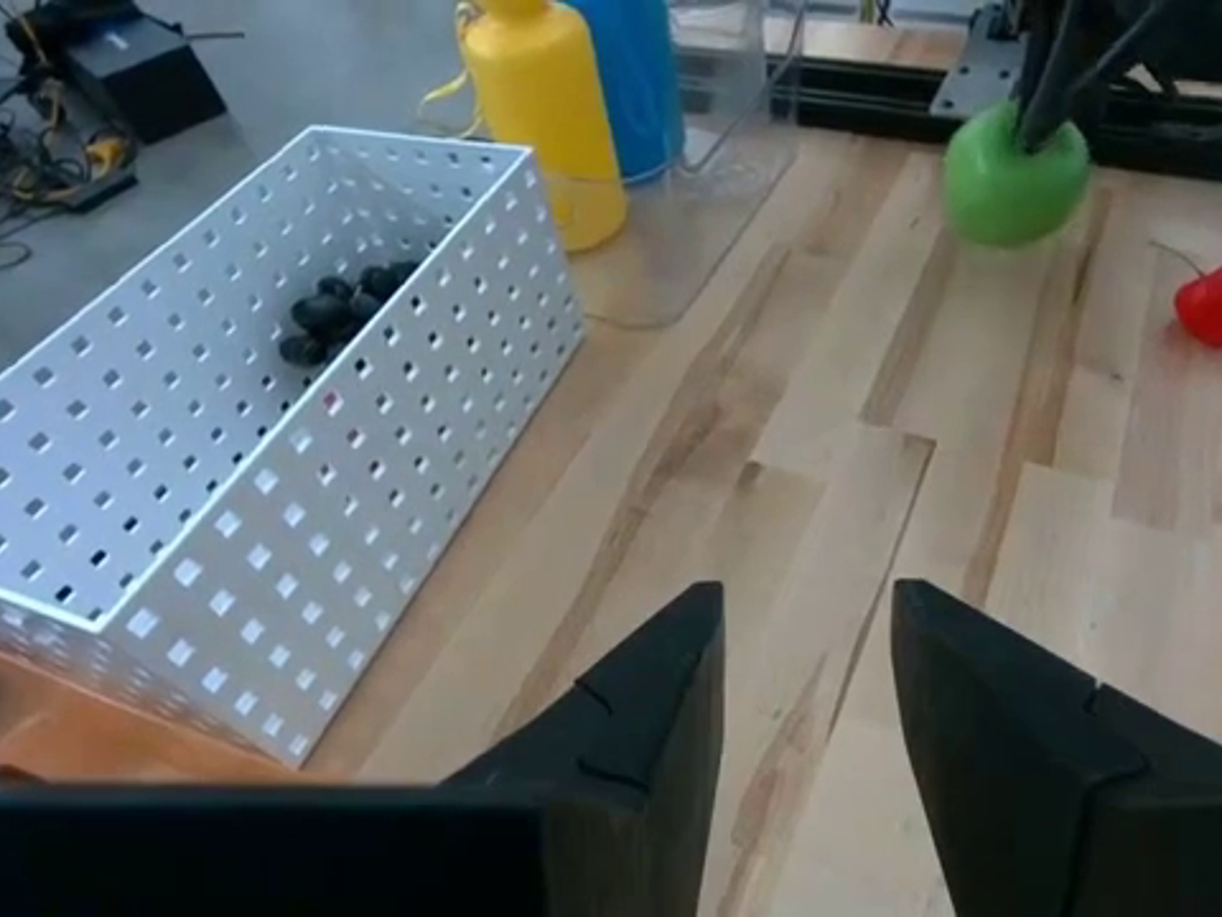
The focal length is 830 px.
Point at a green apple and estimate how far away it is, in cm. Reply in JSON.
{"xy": [1017, 189], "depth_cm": 44.3}
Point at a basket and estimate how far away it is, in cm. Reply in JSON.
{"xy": [128, 475], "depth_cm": 38.5}
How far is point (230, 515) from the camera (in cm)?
28.4
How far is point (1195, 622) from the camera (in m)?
0.347
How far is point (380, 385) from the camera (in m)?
0.339
